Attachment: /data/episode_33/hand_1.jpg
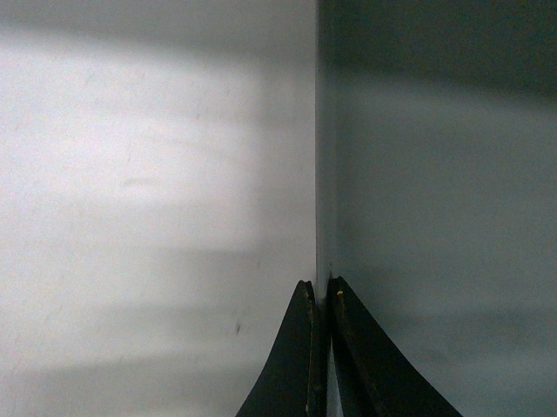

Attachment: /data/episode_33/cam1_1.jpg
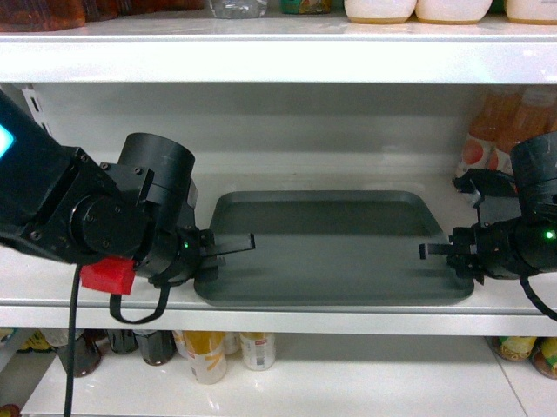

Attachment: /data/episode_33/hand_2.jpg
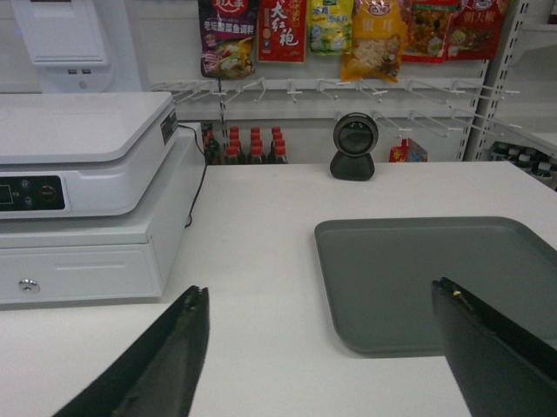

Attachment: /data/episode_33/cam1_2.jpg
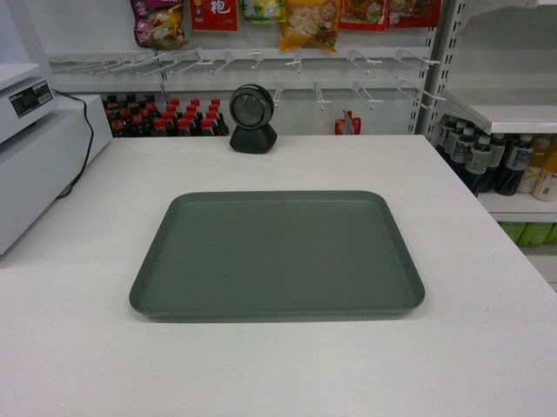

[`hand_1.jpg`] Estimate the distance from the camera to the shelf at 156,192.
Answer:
~105 millimeters.
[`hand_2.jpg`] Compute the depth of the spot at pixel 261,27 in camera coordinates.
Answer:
~1024 millimeters.
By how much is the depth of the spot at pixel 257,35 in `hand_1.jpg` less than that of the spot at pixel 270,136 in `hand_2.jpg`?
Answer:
1081 millimeters.
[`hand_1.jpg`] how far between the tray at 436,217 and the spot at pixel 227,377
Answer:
~79 millimeters.
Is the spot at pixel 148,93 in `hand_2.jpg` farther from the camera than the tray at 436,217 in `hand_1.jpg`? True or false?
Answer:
True.
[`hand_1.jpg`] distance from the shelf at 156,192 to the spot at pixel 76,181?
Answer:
~23 millimeters.
